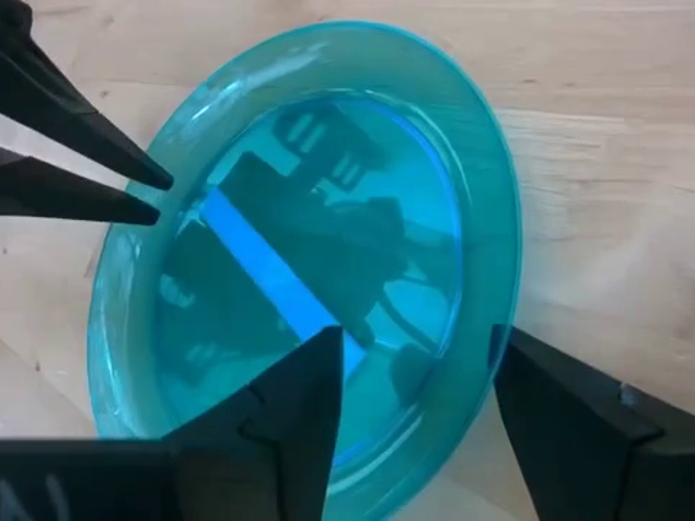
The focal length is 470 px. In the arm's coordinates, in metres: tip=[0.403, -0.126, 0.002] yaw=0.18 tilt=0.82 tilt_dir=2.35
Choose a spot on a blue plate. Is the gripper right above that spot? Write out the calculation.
Blue plate: pixel (338, 207)
Spot straight below the gripper: (440, 349)
Gap right in the image ≈ -0.032 m
Gap up in the image ≈ 0.046 m
Image right, in the arm's axes = (cos(yaw), sin(yaw)) = (cos(0.18), sin(0.18)) = (0.984, 0.179)
Image up, in the arm's axes = (-sin(yaw), cos(yaw)) = (-0.179, 0.984)
Move = gap right * image right + gap up * image up = -0.032 * (0.984, 0.179) + 0.046 * (-0.179, 0.984) = (-0.040, 0.040) m
Goal = tip + move = (0.403, -0.126) + (-0.040, 0.040) = (0.363, -0.086) m
Distance to move = sqrt((-0.040)^2 + 0.040^2) = 0.057 m
Lined up (within 0.02 m)? 0.057 >= 0.02, so no
